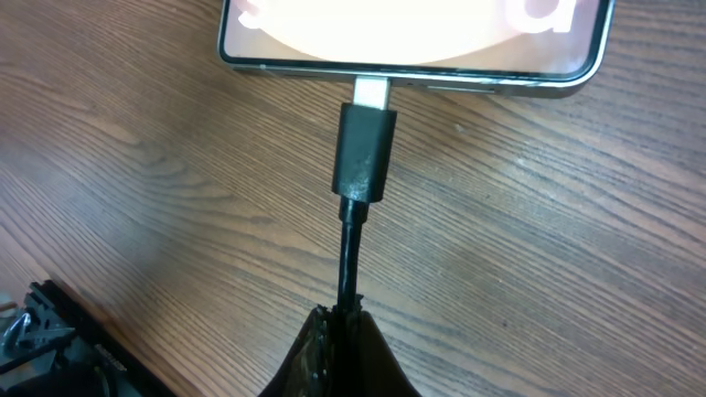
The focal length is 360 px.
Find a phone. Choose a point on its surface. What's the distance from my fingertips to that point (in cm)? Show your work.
Where the fingertips would meet: at (348, 328), depth ≈ 9.5 cm
Phone: at (509, 47), depth ≈ 6.1 cm
Ahead = object depth - fingertip depth = 6.1 - 9.5 = -3.4 cm
Right of the fingertips ≈ 2.7 cm
Down from the fingertips ≈ -6.0 cm
Distance = √(ahead² + right² + down²) = √((-3.4)² + 2.7² + (-6.0)²) = 7.4 cm
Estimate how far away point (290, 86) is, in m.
0.32
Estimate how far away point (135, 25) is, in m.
0.39
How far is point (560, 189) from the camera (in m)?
0.24
